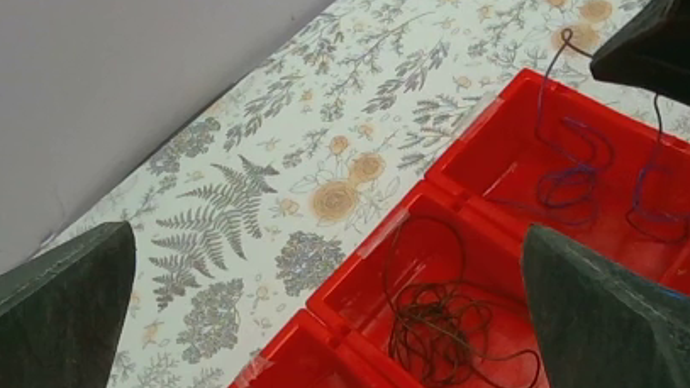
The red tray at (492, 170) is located 390 millimeters from the end effector's fingertips.
